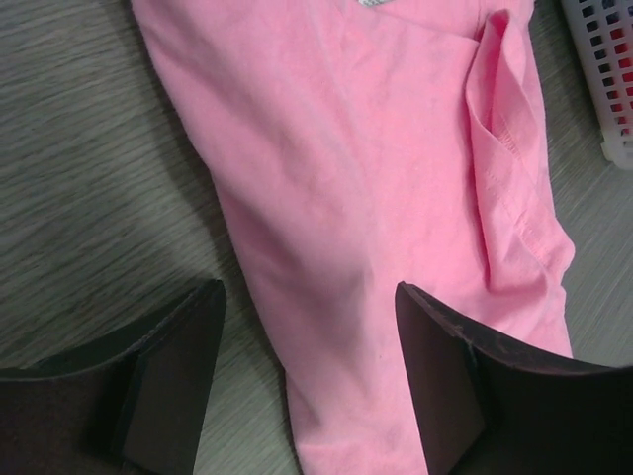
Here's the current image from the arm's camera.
How far forward, along the gripper's axis, is the basket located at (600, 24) from the tips of the jaws?
=> 0.20 m.
If the gripper were to line up with the pink cloth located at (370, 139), would it shift left or right?
=> Right.
Left of the end effector or right of it, where's the basket?
=> Right.
How much further along its pointing direction must the tool tip go to reach the level of the pink cloth?
=> 0.07 m.
